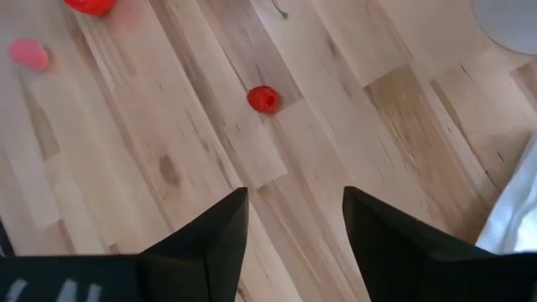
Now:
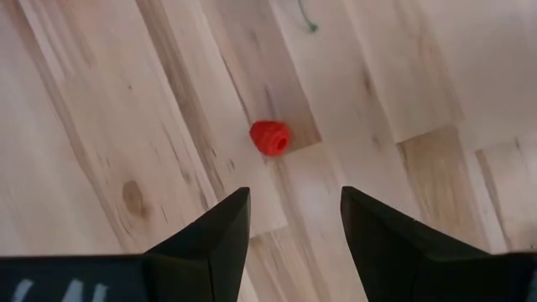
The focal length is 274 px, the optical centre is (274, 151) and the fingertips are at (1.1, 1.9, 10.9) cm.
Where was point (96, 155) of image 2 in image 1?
[139, 141]
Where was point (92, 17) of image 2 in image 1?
[133, 40]
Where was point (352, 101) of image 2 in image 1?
[322, 61]
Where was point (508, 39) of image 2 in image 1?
out of view
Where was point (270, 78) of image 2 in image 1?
[258, 57]
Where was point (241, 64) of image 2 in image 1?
[236, 52]
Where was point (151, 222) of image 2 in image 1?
[181, 188]
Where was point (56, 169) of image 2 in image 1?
[112, 156]
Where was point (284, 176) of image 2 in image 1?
[278, 130]
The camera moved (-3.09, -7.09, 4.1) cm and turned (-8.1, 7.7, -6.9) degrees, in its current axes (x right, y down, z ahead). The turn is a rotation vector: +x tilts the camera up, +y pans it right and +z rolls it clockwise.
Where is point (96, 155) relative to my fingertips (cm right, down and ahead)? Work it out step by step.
Match in image 1: (139, 141)
Lens distortion: small
Corrected for the turn = (139, 141) rotated by (8.1, -7.7, 6.9) degrees = (91, 79)
Disparity in y = 79 − 155 = -76 px
Pixels from centre = 79 − 151 = -72 px
Depth = (focal length × move down − pixels from centre × move ahead) ÷ disparity = (274 × (-7.09) − (-72) × 4.1) ÷ (-76) = (-1942.66 − (-295.2)) ÷ (-76) = -1647.46 ÷ (-76) = 21.7 cm
Right of the camera ≈ -14.3 cm
Down from the camera ≈ 0.4 cm
Offset = (right, down, depth) − fingertips = (-14.3, 0.4, 21.7) − (1.1, 1.9, 10.9) = (-15.4, -1.5, 10.8) cm
Between the fingers? no
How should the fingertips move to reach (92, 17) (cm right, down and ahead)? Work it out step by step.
Match in image 1: (133, 40)
Lens distortion: small
Corrected for the turn = (133, 40) rotated by (8.1, -7.7, 6.9) degrees = (88, -42)
Disparity in y = -42 − 17 = -59 px
Pixels from centre = -42 − 151 = -193 px
Depth = (focal length × move down − pixels from centre × move ahead) ÷ disparity = (274 × (-7.09) − (-193) × 4.1) ÷ (-59) = (-1942.66 − (-791.3)) ÷ (-59) = -1151.36 ÷ (-59) = 19.5 cm
Right of the camera ≈ -13.1 cm
Down from the camera ≈ -9.7 cm
Offset = (right, down, depth) − fingertips = (-13.1, -9.7, 19.5) − (1.1, 1.9, 10.9) = (-14.2, -11.6, 8.6) cm
Between the fingers? no
